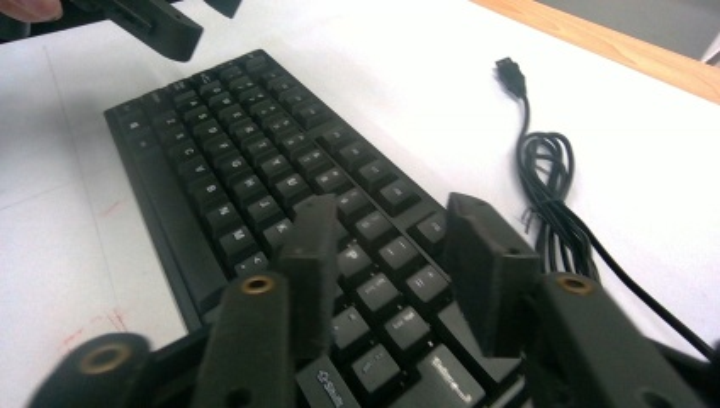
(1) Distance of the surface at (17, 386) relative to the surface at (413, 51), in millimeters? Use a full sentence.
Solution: The direct distance between the surface at (413, 51) and the surface at (17, 386) works out to 331 millimeters.
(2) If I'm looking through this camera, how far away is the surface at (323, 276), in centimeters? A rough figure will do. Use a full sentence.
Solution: The distance from the camera to the surface at (323, 276) is 7 centimeters.
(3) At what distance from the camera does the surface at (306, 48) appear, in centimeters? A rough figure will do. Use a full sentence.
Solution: From the viewpoint of this photo, the surface at (306, 48) is 33 centimeters away.
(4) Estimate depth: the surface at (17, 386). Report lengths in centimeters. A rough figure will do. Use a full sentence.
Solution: The distance between the lens and the surface at (17, 386) is 16 centimeters.
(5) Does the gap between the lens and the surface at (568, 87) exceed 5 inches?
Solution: yes
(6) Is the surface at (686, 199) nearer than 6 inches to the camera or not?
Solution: no
